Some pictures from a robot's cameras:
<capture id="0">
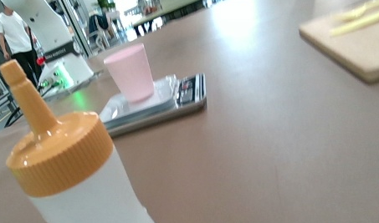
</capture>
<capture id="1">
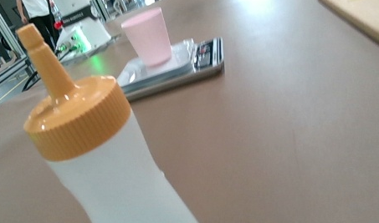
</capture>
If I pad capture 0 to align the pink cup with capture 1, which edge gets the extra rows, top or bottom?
bottom
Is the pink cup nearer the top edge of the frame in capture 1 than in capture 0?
yes
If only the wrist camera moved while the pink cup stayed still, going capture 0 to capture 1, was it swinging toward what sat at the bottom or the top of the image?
the bottom
